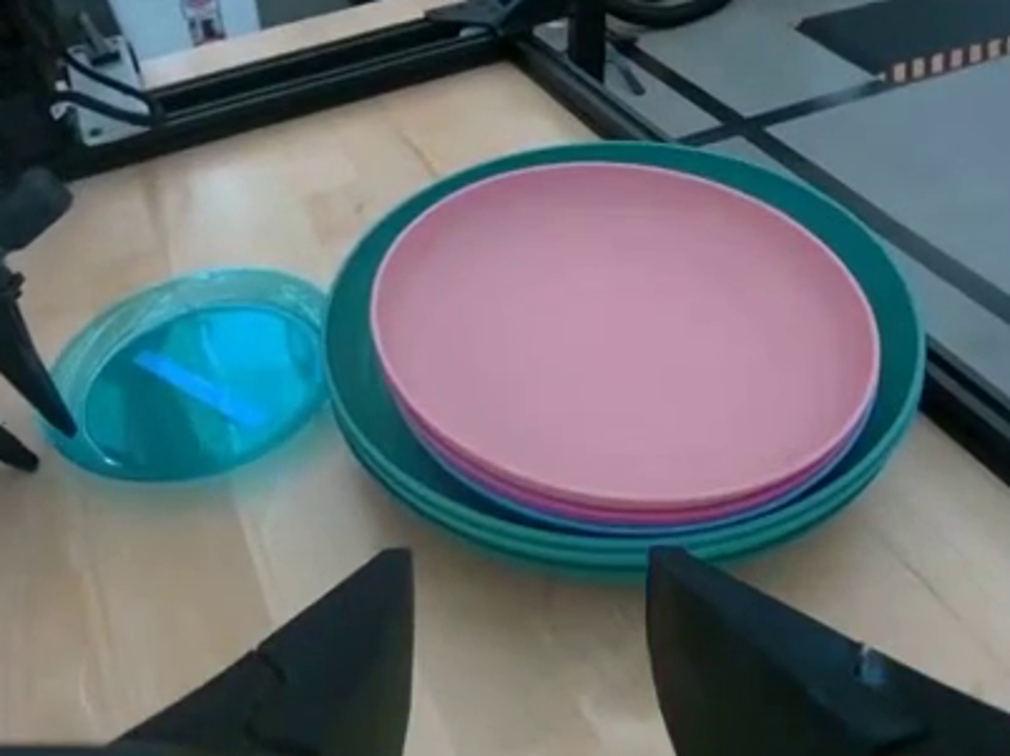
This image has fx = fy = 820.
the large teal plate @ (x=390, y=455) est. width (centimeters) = 23.5
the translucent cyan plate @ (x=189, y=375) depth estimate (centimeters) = 42.6
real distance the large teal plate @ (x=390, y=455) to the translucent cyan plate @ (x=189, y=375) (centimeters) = 16.1
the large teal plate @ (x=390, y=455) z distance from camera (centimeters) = 31.7
